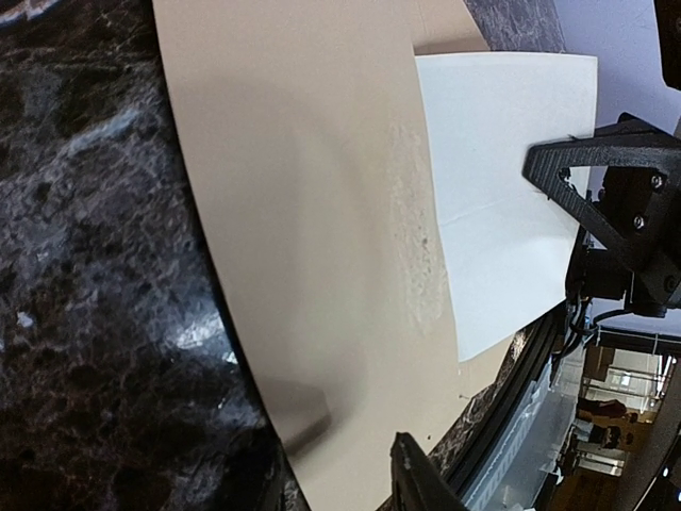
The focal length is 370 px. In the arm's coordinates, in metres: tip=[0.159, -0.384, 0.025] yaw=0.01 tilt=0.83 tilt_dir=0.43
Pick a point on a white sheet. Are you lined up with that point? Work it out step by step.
White sheet: pixel (493, 105)
Where the gripper would land if lowered straight down: (312, 435)
Error right in the picture ≈ 0.075 m
Error up in the picture ≈ 0.107 m
Picture right, in the arm's axes = (cos(yaw), sin(yaw)) = (cos(0.01), sin(0.01)) = (1.000, 0.010)
Picture up, in the arm's axes = (-sin(yaw), cos(yaw)) = (-0.010, 1.000)
Move = error right × picture right + error up × picture up = 0.075 × (1.000, 0.010) + 0.107 × (-0.010, 1.000) = (0.074, 0.108) m
New position = tip + move = (0.159, -0.384) + (0.074, 0.108) = (0.233, -0.276) m
Length of the move = √(0.074² + 0.108²) = 0.131 m
Lined up (within 0.02 m)? 0.131 ≥ 0.02, so no
